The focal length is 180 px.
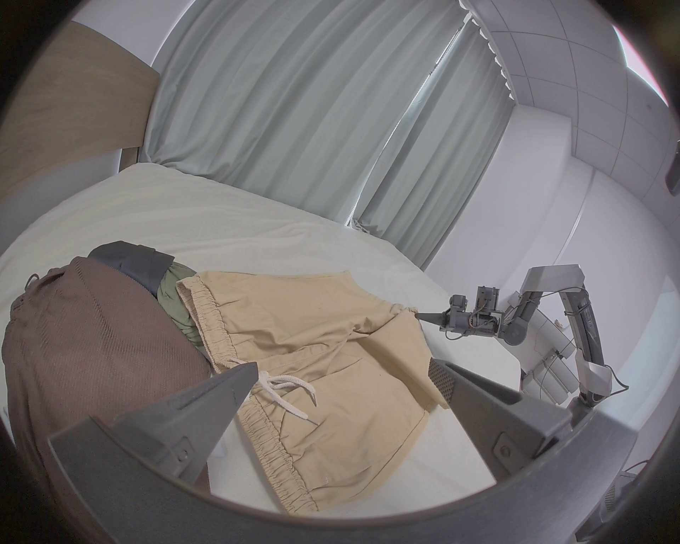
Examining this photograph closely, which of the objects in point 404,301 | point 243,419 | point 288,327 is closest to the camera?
point 243,419

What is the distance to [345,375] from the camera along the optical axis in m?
0.270

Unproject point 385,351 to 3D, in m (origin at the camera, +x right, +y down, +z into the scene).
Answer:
(0.094, 0.163, 0.353)

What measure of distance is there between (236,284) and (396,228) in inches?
67.05

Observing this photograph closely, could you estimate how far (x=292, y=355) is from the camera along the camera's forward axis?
0.246 metres

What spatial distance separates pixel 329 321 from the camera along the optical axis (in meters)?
0.300

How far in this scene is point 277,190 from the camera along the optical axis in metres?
1.072

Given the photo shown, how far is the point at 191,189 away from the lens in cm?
59.3

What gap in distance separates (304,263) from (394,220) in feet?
4.511

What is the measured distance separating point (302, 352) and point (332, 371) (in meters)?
0.059

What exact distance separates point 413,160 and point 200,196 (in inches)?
57.40

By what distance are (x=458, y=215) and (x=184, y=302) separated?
250.9 cm

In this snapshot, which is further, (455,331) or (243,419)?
(455,331)

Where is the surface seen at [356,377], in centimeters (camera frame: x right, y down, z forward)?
(2.7, 17.5, 27.8)

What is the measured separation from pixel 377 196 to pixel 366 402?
4.797ft

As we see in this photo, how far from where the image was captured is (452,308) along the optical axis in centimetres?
41.4

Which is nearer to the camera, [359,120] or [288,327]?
[288,327]

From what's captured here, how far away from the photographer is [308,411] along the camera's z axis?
0.190m

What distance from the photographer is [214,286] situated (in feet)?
0.758

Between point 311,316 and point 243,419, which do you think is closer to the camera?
point 243,419

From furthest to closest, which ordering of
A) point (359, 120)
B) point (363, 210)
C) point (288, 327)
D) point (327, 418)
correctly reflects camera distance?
point (363, 210) > point (359, 120) > point (288, 327) > point (327, 418)

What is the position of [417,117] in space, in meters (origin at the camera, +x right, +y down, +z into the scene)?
(0.576, -1.155, 1.045)

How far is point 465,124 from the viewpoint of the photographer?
1194mm
